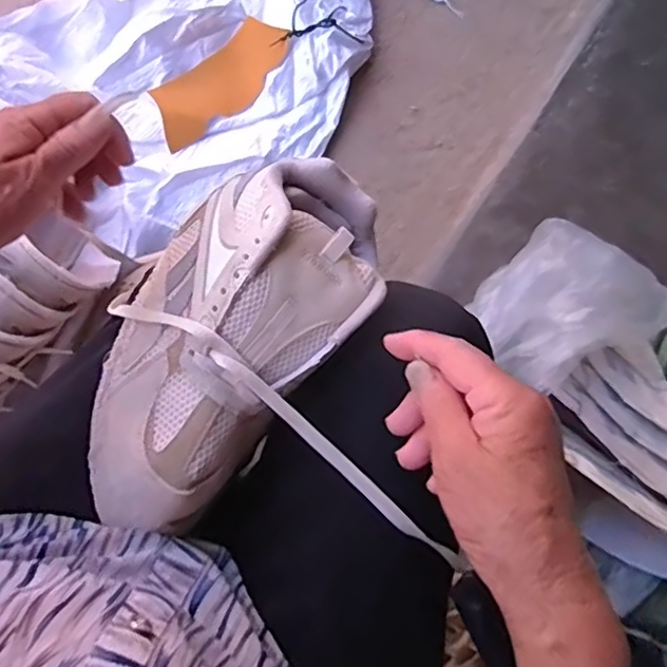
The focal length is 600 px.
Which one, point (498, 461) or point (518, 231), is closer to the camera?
point (498, 461)

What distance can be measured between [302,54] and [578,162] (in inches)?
17.55

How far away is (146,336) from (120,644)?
0.157m

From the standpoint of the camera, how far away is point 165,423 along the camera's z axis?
0.365 m

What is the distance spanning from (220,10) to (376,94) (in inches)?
10.91

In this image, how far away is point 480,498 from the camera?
0.934 ft

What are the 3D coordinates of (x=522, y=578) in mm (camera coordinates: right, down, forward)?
(76, 94, 273)

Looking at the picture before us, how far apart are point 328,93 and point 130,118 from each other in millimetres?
291

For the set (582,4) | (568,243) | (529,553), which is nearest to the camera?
(529,553)

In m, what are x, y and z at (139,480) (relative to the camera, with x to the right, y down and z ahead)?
(-0.110, 0.078, 0.367)

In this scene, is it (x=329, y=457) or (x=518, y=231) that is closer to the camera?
(x=329, y=457)

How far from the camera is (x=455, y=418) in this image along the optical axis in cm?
30.3

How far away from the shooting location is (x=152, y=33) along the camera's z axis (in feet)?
2.719

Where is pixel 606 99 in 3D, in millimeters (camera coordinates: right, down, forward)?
(430, -369, 894)

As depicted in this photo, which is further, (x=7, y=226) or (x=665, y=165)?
(x=665, y=165)

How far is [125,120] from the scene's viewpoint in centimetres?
81.9

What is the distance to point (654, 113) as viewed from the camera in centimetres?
89.5

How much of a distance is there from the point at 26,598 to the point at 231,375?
0.137 metres

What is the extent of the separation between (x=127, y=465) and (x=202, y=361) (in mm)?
72

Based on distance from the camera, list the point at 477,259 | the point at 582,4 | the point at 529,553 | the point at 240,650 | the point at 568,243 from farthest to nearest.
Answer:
the point at 582,4
the point at 477,259
the point at 568,243
the point at 240,650
the point at 529,553

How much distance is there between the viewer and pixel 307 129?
838 mm

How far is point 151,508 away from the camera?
1.215 ft

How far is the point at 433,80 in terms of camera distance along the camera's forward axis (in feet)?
2.904
